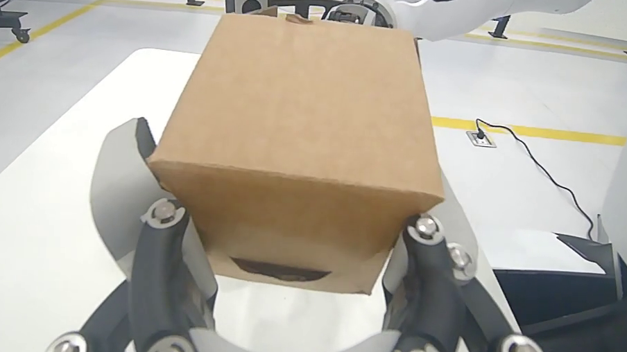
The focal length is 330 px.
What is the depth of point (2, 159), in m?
1.27
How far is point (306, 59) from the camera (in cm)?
10.8
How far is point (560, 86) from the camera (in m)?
2.28
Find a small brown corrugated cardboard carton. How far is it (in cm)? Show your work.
Position in the image: (295, 147)
Edge pixels: (162, 134), (439, 170)
Size in the image = sqrt((439 - 162)^2 + (170 - 134)^2) = 279 px
True size ≈ 7.6 cm
Distance from the camera = focal length * true size / size in the image = 330 * 7.6 / 279 = 9.0 cm
